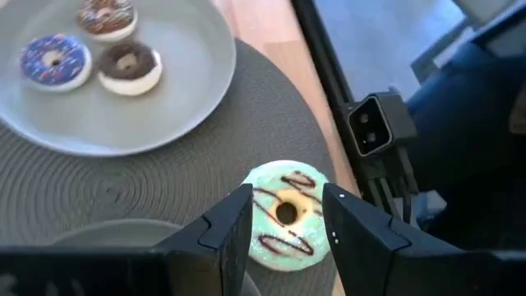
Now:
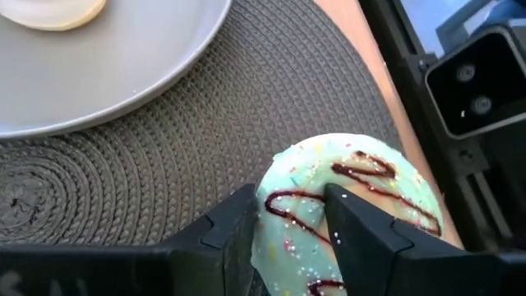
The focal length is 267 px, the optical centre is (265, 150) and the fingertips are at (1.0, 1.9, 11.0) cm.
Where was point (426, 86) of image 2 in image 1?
[349, 124]
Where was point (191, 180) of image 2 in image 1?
[203, 182]
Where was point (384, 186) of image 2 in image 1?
[308, 191]
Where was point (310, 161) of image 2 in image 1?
[268, 174]
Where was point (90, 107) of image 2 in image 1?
[151, 139]
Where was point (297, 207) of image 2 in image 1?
[258, 197]
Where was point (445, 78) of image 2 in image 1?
[356, 120]
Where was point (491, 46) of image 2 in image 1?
[371, 105]
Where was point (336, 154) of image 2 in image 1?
[283, 172]
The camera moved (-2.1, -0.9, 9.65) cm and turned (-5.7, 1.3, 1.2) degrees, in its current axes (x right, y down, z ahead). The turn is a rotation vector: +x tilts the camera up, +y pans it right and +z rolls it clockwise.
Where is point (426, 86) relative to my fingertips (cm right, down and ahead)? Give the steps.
Same point in image 1: (349, 124)
Lens distortion: small
Corrected for the turn = (349, 124) rotated by (5.7, -1.3, -1.2) degrees = (343, 95)
Shift in x = 343 − 426 = -83 px
Pixels from centre = 343 − 265 = 78 px
Depth = (focal length × move right − pixels from centre × move ahead) / shift = (267 × (-2.1) − 78 × 9.65) / (-83) = (-560.7 − 752.7) / (-83) = -1313.4 / (-83) = 15.8 cm
Right of the camera ≈ 9.7 cm
Down from the camera ≈ -3.8 cm
Offset = (right, down, depth) − fingertips = (9.7, -3.8, 15.8) − (1.0, 1.9, 11.0) = (8.7, -5.7, 4.8) cm
Between the fingers? no
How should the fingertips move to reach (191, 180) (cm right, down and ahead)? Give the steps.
Same point in image 1: (203, 182)
Lens distortion: small
Corrected for the turn = (203, 182) rotated by (5.7, -1.3, -1.2) degrees = (197, 157)
Shift in y = 157 − 180 = -23 px
Pixels from centre = 157 − 150 = 7 px
Depth = (focal length × move down − pixels from centre × move ahead) / shift = (267 × (-0.9) − 7 × 9.65) / (-23) = (-240.3 − 67.55) / (-23) = -307.85 / (-23) = 13.4 cm
Right of the camera = (x − centre x) × depth / focal length = (191 − 265) × 13.4 / 267 = -3.7 cm
Down from the camera = (y − centre y) × depth / focal length = (180 − 150) × 13.4 / 267 = 1.5 cm
Offset = (right, down, depth) − fingertips = (-3.7, 1.5, 13.4) − (1.0, 1.9, 11.0) = (-4.7, -0.4, 2.4) cm
Between the fingers? no
